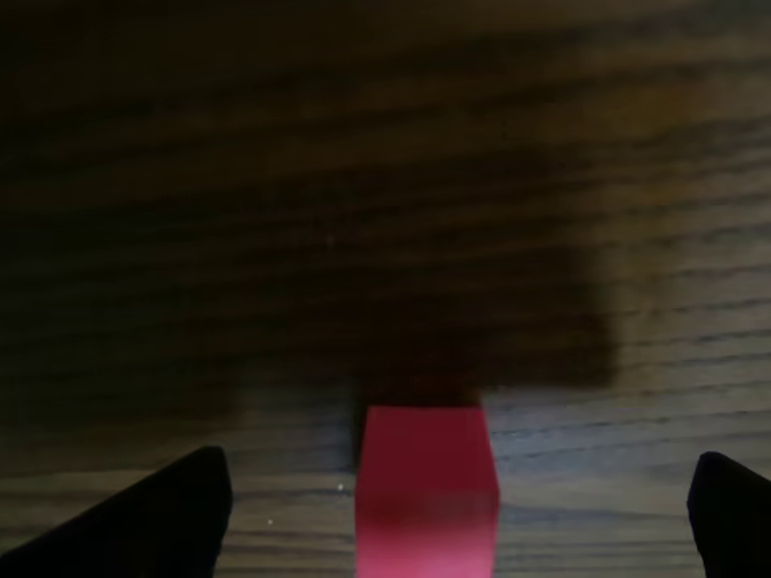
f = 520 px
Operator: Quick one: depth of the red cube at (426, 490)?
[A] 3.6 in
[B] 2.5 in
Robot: A
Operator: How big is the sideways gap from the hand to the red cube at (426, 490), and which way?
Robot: left 0.2 in
